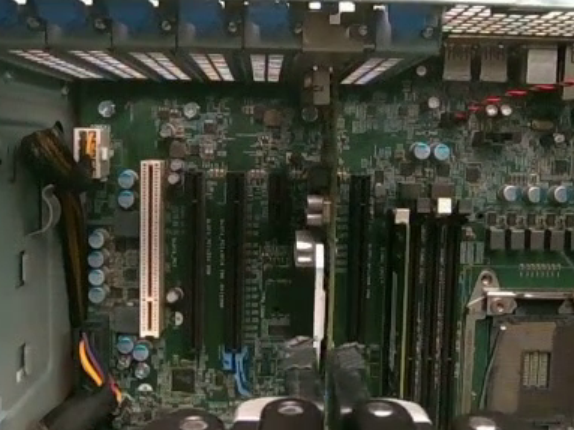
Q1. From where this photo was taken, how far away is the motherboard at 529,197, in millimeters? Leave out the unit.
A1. 293

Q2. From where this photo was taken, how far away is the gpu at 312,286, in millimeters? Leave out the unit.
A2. 238

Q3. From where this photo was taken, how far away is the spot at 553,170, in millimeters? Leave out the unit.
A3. 300

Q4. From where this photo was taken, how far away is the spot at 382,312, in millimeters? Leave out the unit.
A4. 304

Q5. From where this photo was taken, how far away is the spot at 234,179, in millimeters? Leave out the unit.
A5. 289

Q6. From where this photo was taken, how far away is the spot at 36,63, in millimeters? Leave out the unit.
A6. 220

